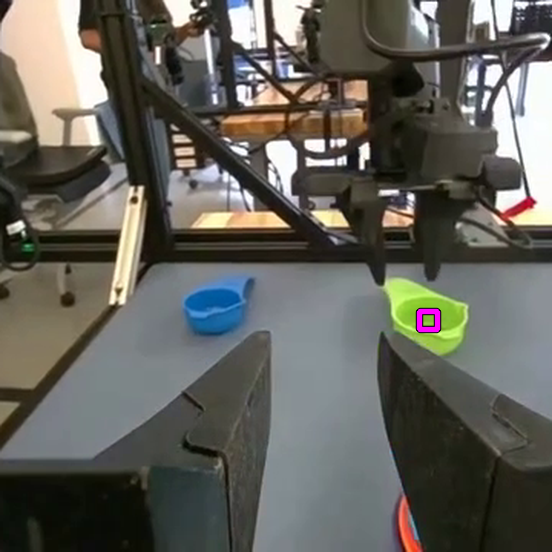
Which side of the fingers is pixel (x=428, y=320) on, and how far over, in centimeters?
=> right by 11.3 cm
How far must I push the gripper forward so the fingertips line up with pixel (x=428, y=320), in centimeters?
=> 31.3 cm
